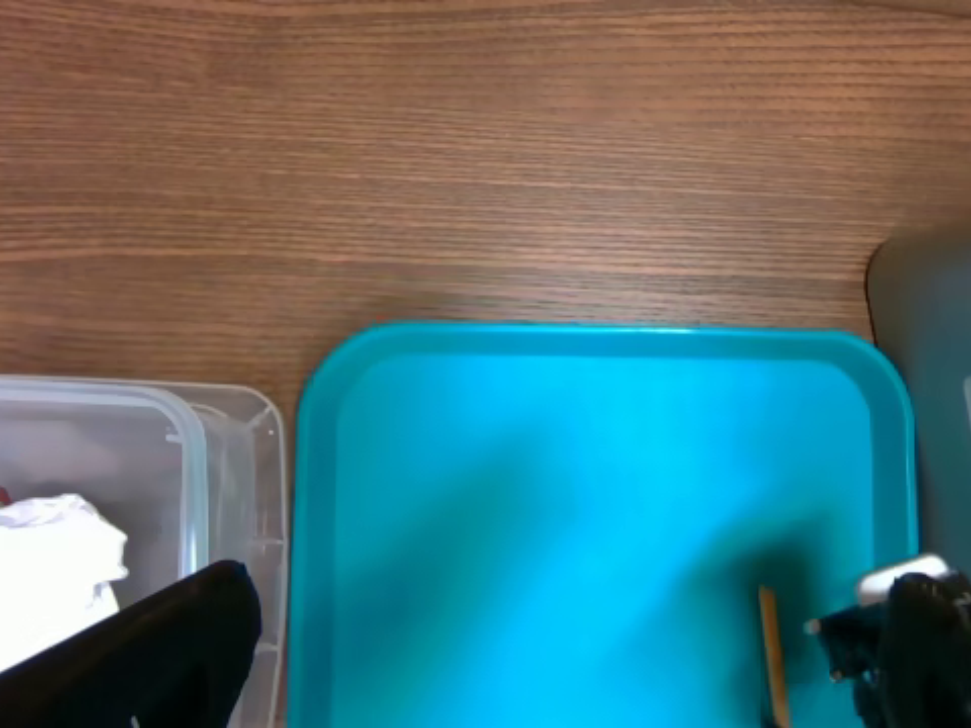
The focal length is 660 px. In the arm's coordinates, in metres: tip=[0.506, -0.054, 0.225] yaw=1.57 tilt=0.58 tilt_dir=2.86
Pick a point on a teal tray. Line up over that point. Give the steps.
Teal tray: pixel (567, 478)
Spot straight below the gripper: (487, 479)
Offset right in the image ≈ 0.039 m
Offset up in the image ≈ 0.000 m
Image right, in the arm's axes = (cos(yaw), sin(yaw)) = (cos(1.57), sin(1.57)) = (0.001, 1.000)
Image up, in the arm's axes = (-sin(yaw), cos(yaw)) = (-1.000, 0.001)
Move = offset right × image right + offset up × image up = 0.039 × (0.001, 1.000) + 0.000 × (-1.000, 0.001) = (0.000, 0.039) m
Target = tip + move = (0.506, -0.054) + (0.000, 0.039) = (0.506, -0.015) m
Distance to move = √(0.000² + 0.039²) = 0.039 m
Lined up to begin with (within 0.02 m)? 0.039 ≥ 0.02, so no
